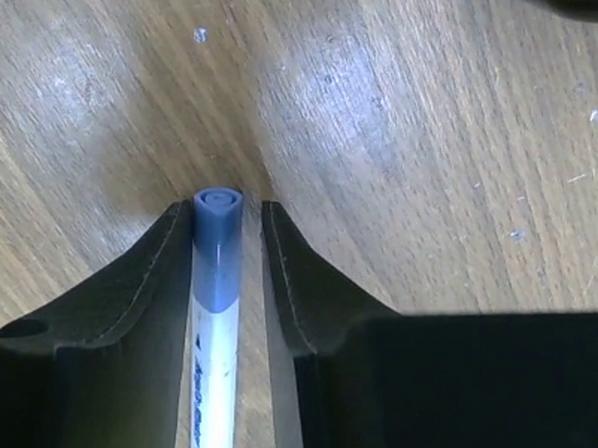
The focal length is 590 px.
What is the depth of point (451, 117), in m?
0.147
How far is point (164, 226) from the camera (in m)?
0.126
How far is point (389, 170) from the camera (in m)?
0.152
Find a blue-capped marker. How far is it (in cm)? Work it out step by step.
Pixel: (216, 260)
Opposite edges: (193, 339), (236, 341)
Apparent size = sqrt((236 - 193)^2 + (341 - 339)^2) = 43 px
Real size: about 1.1 cm
Distance = focal length * real size / apparent size = 590 * 1.1 / 43 = 15.1 cm
